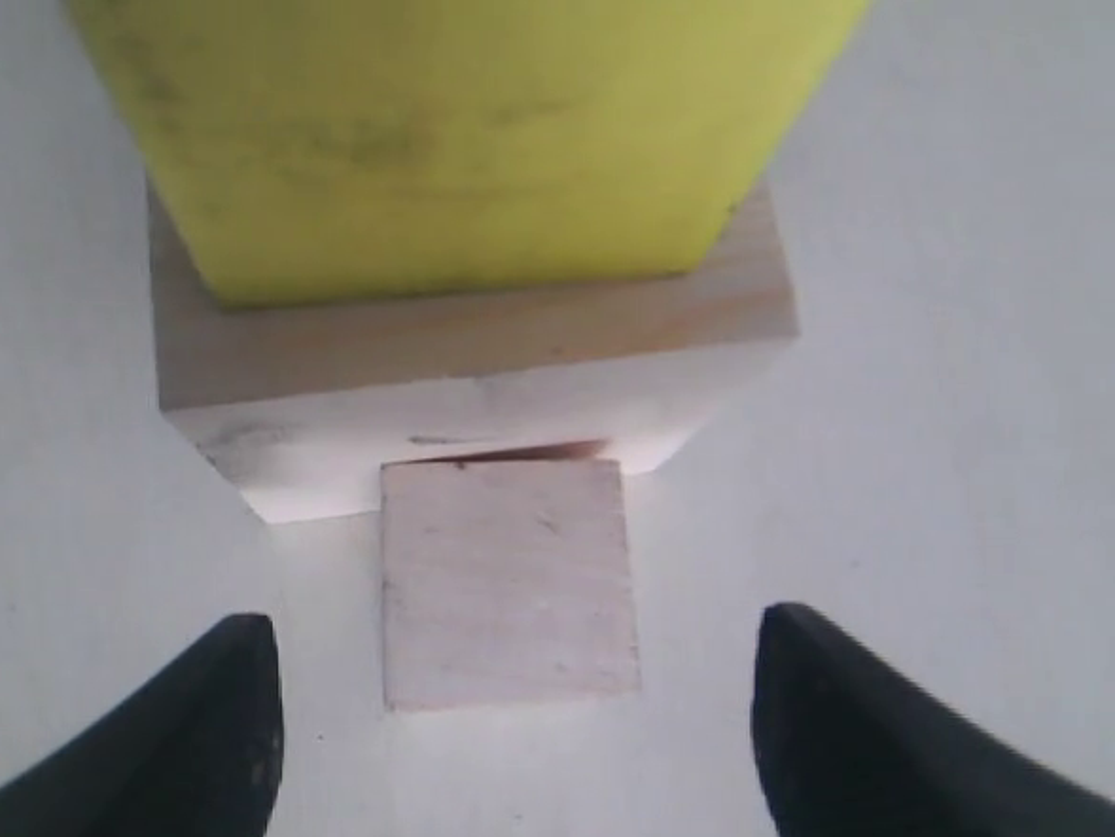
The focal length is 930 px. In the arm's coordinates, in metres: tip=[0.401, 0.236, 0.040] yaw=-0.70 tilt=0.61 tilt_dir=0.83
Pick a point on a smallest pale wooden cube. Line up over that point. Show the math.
Smallest pale wooden cube: at (506, 576)
Going straight down, the gripper lands at: (508, 675)
Error right in the picture ≈ -0.001 m
Error up in the picture ≈ 0.015 m
Picture right, in the arm's axes = (cos(yaw), sin(yaw)) = (cos(-0.70), sin(-0.70)) = (0.765, -0.644)
Picture up, in the arm's axes = (-sin(yaw), cos(yaw)) = (0.644, 0.765)
Move = error right * picture right + error up * picture up = -0.001 * (0.765, -0.644) + 0.015 * (0.644, 0.765) = (0.009, 0.012) m
Goal = tip + move = (0.401, 0.236) + (0.009, 0.012) = (0.410, 0.248) m
Length of the move = sqrt(0.009^2 + 0.012^2) = 0.015 m
Already lined up (within 0.02 m)? 0.015 < 0.02, so yes
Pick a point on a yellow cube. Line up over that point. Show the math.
Yellow cube: at (339, 146)
Going straight down, the gripper lands at: (508, 675)
Error right in the picture ≈ -0.021 m
Error up in the picture ≈ 0.046 m
Picture right, in the arm's axes = (cos(yaw), sin(yaw)) = (cos(-0.70), sin(-0.70)) = (0.765, -0.644)
Picture up, in the arm's axes = (-sin(yaw), cos(yaw)) = (0.644, 0.765)
Move = error right * picture right + error up * picture up = -0.021 * (0.765, -0.644) + 0.046 * (0.644, 0.765) = (0.014, 0.049) m
Goal = tip + move = (0.401, 0.236) + (0.014, 0.049) = (0.415, 0.285) m
Length of the move = sqrt(0.014^2 + 0.049^2) = 0.051 m
Already lined up (within 0.02 m)? 0.051 >= 0.02, so no
